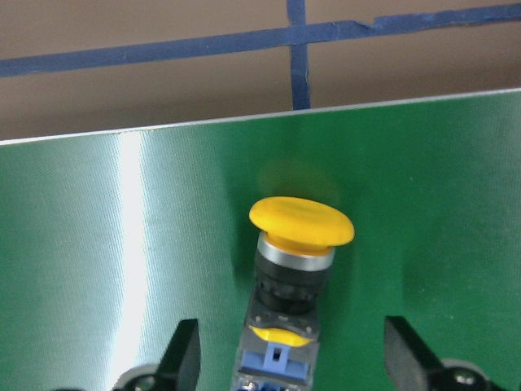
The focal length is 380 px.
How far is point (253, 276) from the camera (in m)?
0.165
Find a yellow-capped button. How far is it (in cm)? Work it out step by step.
Position in the image: (299, 226)
Edge pixels: (250, 218), (354, 235)
Apparent size = √((354 - 250)² + (235 - 218)²) = 105 px
Actual size ≈ 4.2 cm
Distance = focal length × actual size / apparent size = 380 × 4.2 / 105 = 15.2 cm
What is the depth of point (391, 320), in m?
0.144
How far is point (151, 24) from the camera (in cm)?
21.1
